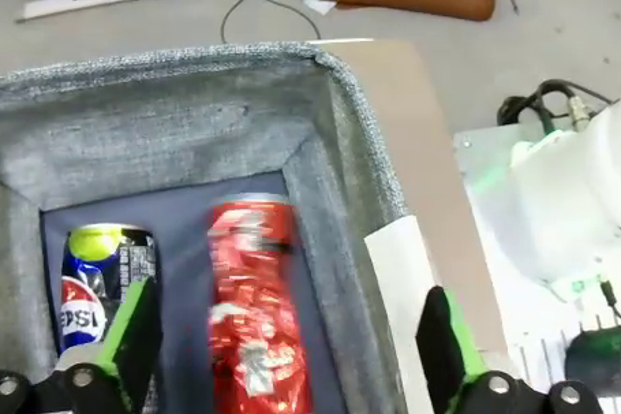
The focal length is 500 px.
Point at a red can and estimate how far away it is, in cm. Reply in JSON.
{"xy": [261, 366], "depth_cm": 23.2}
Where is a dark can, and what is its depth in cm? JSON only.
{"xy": [109, 257], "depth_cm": 25.2}
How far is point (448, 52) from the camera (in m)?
1.524
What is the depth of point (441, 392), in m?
0.110
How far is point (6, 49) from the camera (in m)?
1.399
